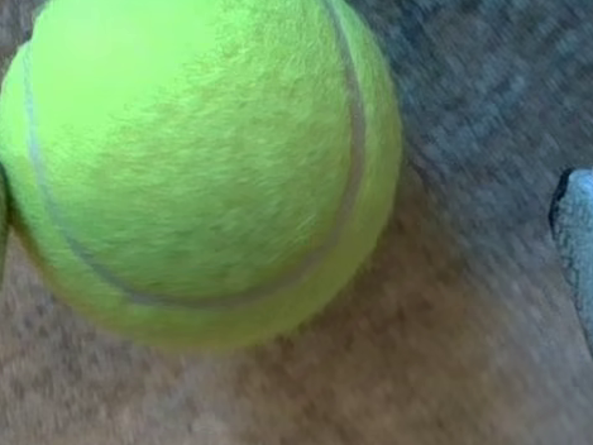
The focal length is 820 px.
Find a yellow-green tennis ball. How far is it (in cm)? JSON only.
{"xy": [200, 113], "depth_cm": 10.7}
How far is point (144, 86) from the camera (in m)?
0.107
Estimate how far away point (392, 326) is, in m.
0.181
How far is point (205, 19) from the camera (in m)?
0.107
